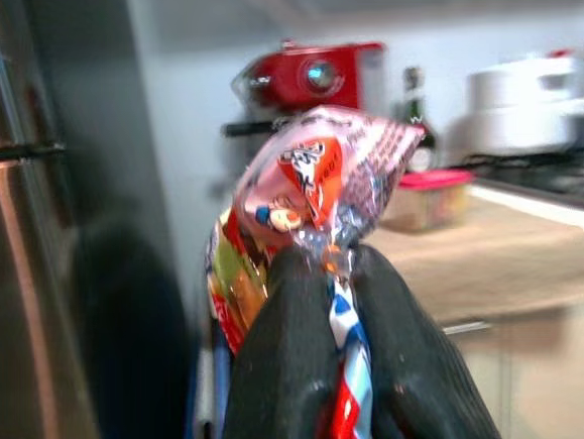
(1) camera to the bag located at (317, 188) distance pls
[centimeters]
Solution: About 9.3 cm.
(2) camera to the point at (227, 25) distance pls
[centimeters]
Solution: About 84.3 cm.
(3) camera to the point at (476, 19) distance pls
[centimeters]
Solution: About 89.3 cm.
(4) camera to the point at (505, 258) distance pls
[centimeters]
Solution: About 41.9 cm.
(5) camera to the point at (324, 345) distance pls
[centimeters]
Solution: About 6.3 cm.
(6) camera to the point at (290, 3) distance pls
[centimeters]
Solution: About 84.8 cm.
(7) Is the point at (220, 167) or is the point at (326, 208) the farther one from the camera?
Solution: The point at (220, 167).
